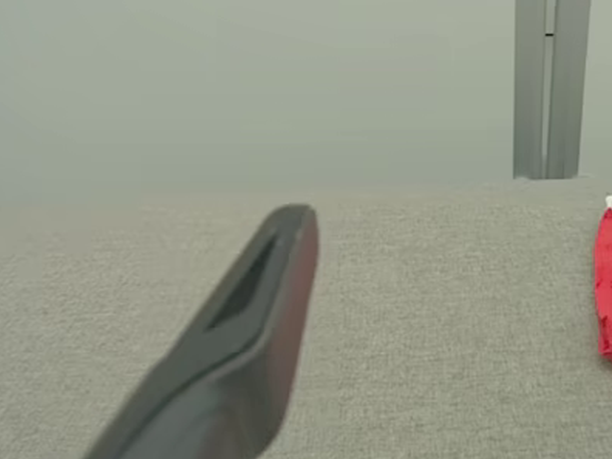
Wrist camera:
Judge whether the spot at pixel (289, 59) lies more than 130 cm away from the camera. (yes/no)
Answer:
No.
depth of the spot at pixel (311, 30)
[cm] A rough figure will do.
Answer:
80 cm.
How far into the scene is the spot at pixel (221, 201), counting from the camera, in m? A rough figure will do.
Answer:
0.54 m.
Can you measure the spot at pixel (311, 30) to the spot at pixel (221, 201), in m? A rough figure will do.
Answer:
0.32 m.
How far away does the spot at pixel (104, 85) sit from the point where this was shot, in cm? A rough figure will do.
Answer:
85 cm.
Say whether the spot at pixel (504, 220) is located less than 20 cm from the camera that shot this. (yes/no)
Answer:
No.
